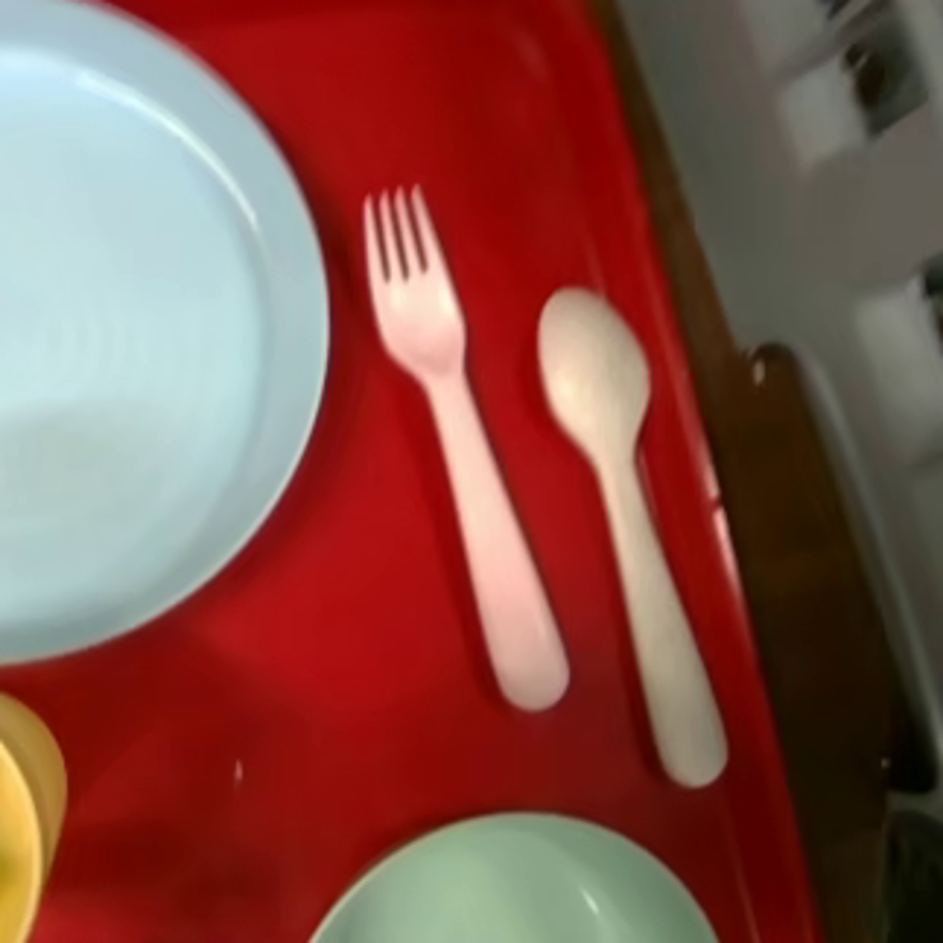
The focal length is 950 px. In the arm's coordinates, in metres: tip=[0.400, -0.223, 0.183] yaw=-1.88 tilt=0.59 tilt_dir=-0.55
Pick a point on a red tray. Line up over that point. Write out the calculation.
Red tray: pixel (287, 728)
Spot straight below the gripper: (308, 713)
Offset right in the picture ≈ -0.005 m
Offset up in the picture ≈ -0.004 m
Picture right, in the arm's axes = (cos(yaw), sin(yaw)) = (cos(-1.88), sin(-1.88)) = (-0.304, -0.953)
Picture up, in the arm's axes = (-sin(yaw), cos(yaw)) = (0.953, -0.304)
Move = offset right × picture right + offset up × picture up = -0.005 × (-0.304, -0.953) + (-0.004) × (0.953, -0.304) = (-0.002, 0.006) m
Goal = tip + move = (0.400, -0.223) + (-0.002, 0.006) = (0.398, -0.217) m
Length of the move = √((-0.002)² + 0.006²) = 0.006 m
Lined up before the move (within 0.02 m)? 0.006 < 0.02, so yes
